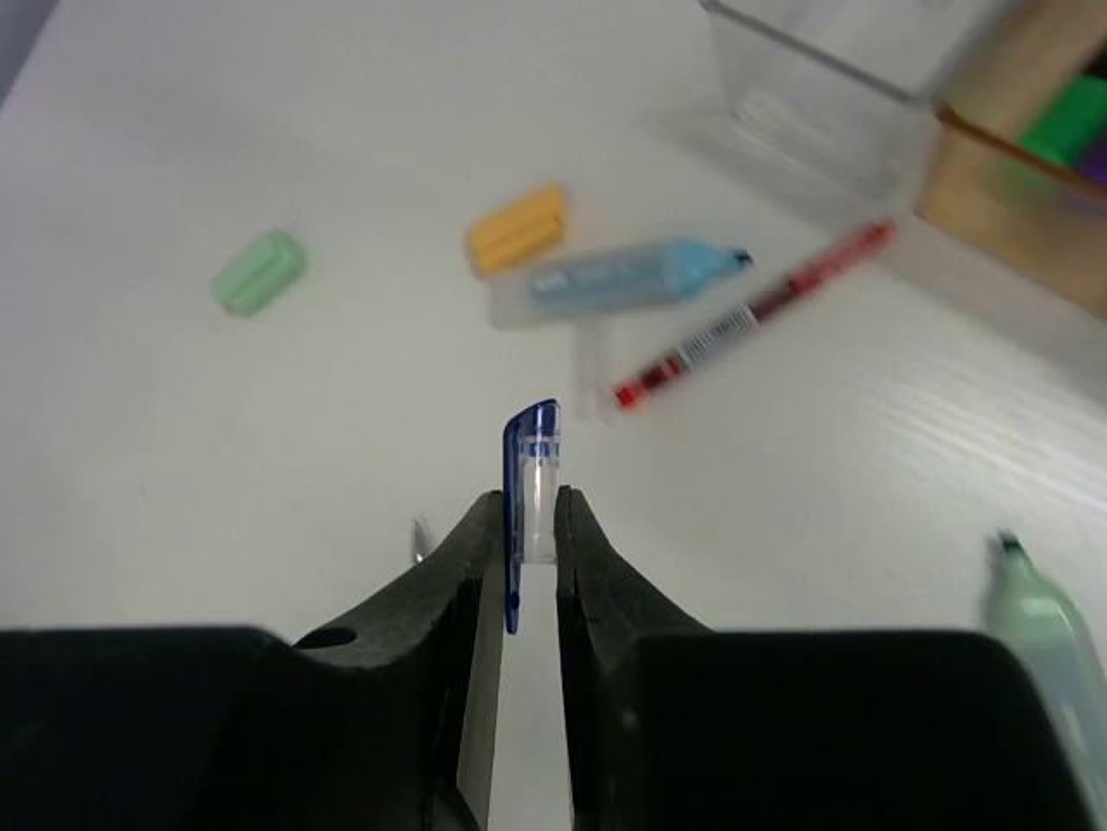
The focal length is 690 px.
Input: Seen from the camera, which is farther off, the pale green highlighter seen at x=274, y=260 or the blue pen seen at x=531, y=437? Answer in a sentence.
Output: Comparing the pale green highlighter seen at x=274, y=260 with the blue pen seen at x=531, y=437, the object at greater depth is the pale green highlighter.
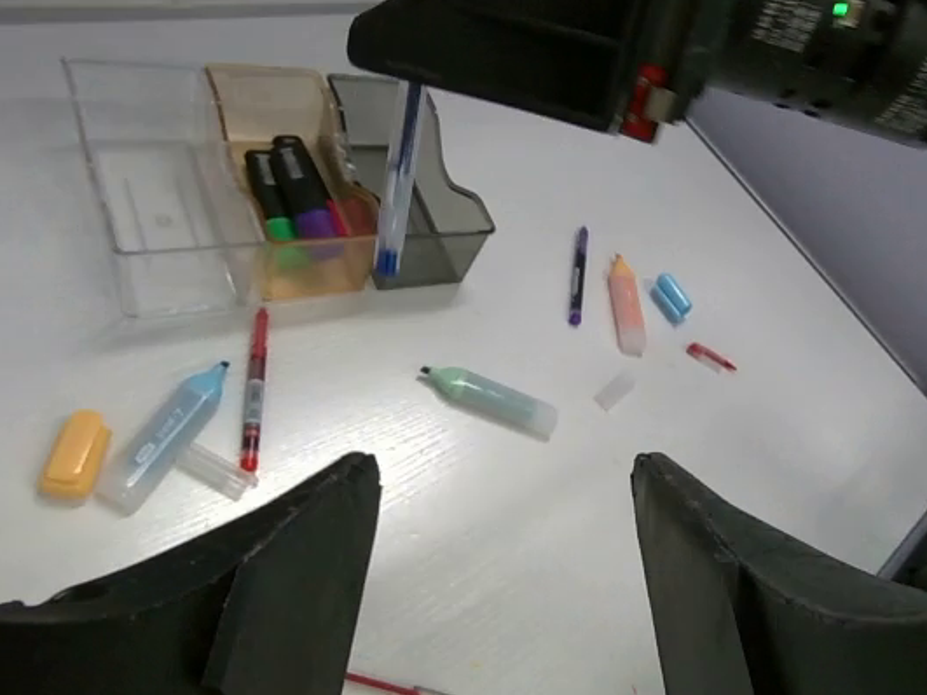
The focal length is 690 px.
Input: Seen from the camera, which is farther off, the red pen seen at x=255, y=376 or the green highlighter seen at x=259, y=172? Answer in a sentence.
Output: Comparing the red pen seen at x=255, y=376 with the green highlighter seen at x=259, y=172, the object at greater depth is the green highlighter.
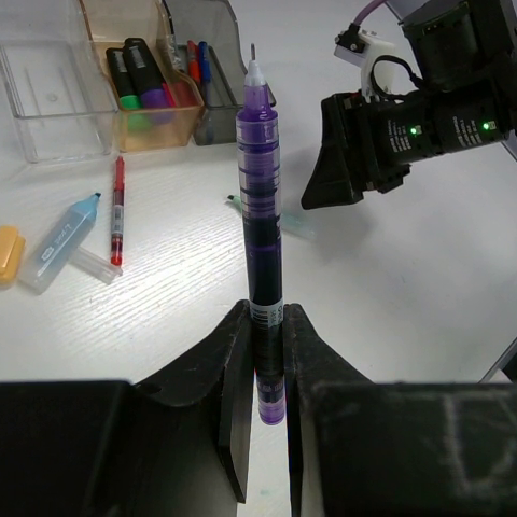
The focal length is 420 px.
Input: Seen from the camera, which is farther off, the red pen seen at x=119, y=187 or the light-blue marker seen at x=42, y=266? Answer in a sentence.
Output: Comparing the red pen seen at x=119, y=187 with the light-blue marker seen at x=42, y=266, the object at greater depth is the red pen.
